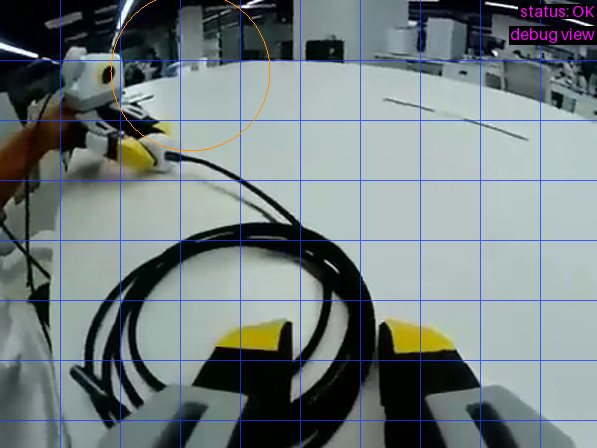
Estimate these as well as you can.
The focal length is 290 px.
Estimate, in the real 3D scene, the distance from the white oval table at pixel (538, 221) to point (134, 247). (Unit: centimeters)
31 cm.
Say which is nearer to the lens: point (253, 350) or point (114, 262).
Point (253, 350).
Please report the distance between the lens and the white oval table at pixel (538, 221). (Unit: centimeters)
18 cm.
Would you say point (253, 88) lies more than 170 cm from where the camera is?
No.
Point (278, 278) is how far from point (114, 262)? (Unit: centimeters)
12 cm.
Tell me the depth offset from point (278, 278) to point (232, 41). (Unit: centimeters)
514 cm.
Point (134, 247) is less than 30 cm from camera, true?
Yes.
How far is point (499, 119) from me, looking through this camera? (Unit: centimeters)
43 cm.
